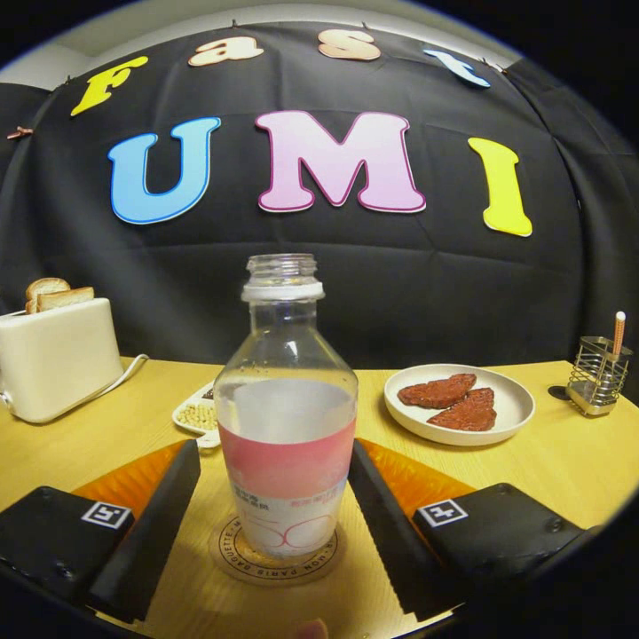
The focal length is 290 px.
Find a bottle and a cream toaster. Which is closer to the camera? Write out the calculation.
Bottle: pixel (287, 380), depth ≈ 9.9 cm
Cream toaster: pixel (51, 349), depth ≈ 30.9 cm
Compare the depths: 9.9 < 30.9
Answer: bottle
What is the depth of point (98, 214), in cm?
61.0
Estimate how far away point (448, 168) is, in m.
0.457
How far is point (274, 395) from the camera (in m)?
0.098
